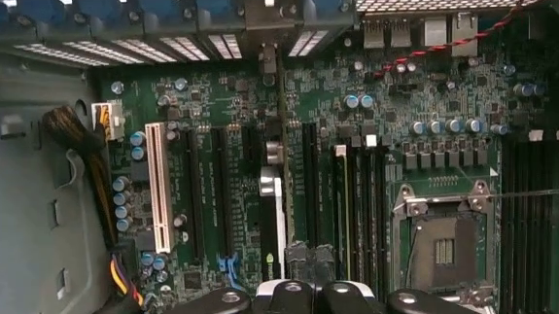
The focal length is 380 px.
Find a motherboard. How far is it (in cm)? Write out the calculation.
Location: (333, 167)
Opposite edges: (114, 194), (501, 158)
Size in pixels = sqrt((501 - 114)^2 + (194 - 158)^2) = 389 px
True size ≈ 27.4 cm
Depth = focal length * true size / size in pixels = 380 * 27.4 / 389 = 26.8 cm
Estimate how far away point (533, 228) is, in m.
0.280
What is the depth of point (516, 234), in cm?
27.9
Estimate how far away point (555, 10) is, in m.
0.219
